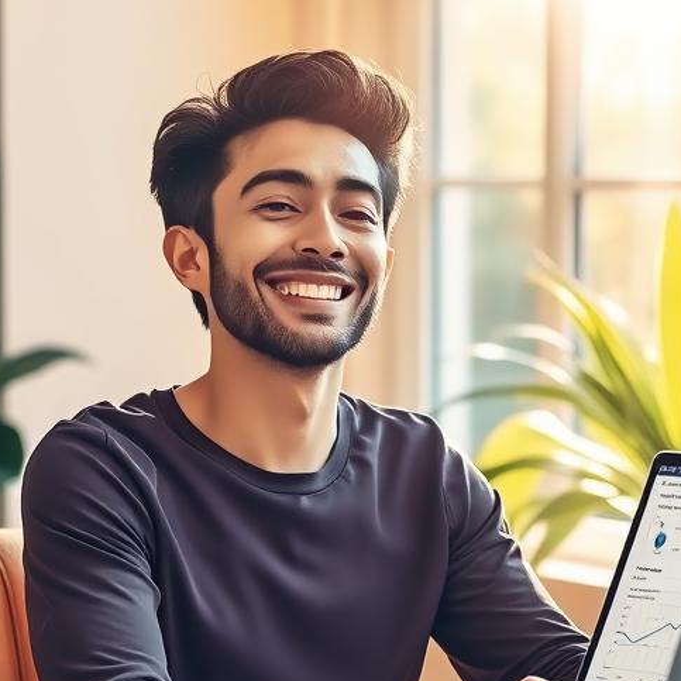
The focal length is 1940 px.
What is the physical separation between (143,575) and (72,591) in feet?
0.27

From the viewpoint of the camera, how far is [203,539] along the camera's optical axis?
175 centimetres

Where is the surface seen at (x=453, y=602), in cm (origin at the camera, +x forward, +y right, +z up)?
(192, 11, -26)

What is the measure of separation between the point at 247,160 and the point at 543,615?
1.74 feet

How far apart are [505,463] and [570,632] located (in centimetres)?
88

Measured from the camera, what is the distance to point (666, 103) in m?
3.19

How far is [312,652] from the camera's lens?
1765mm

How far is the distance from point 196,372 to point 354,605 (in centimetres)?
186

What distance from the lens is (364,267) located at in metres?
1.84

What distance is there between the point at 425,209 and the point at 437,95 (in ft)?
0.69

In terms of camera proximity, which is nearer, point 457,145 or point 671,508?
point 671,508

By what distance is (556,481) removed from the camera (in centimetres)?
331

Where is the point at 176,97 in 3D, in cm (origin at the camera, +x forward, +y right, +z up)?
(361, -30, 44)

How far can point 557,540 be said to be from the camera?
104 inches

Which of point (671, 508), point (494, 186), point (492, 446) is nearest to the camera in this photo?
point (671, 508)

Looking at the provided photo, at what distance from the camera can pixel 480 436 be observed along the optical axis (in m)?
3.57

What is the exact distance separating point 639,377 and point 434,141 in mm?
1131

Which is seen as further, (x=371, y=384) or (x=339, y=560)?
(x=371, y=384)

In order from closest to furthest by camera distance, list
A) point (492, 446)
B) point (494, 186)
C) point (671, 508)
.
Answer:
point (671, 508) → point (492, 446) → point (494, 186)

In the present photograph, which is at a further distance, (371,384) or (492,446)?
(371,384)

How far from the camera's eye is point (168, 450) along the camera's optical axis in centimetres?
177

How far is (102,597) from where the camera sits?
1569mm

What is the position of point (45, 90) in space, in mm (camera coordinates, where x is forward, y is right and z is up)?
(3457, -515, 435)
